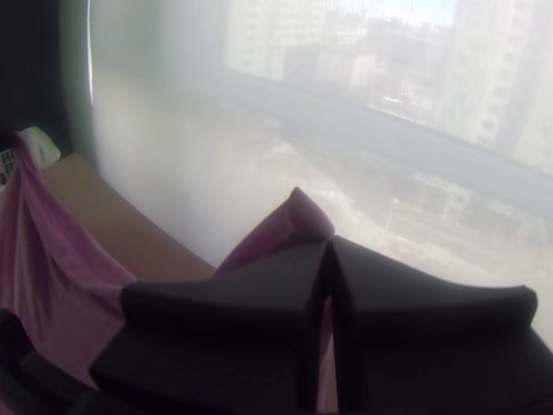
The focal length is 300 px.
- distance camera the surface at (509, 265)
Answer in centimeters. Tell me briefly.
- I'd estimate 38.2 centimetres.
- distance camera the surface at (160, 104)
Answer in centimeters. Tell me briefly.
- The surface at (160, 104) sits about 69.6 centimetres away.
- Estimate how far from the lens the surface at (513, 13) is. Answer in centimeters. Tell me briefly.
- Maybe 21.4 centimetres.
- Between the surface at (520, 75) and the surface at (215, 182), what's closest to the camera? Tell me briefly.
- The surface at (520, 75), by the look of it.
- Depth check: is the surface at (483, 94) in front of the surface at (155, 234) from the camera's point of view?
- yes
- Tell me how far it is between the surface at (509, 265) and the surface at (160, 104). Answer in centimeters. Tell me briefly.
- About 84.1 centimetres apart.
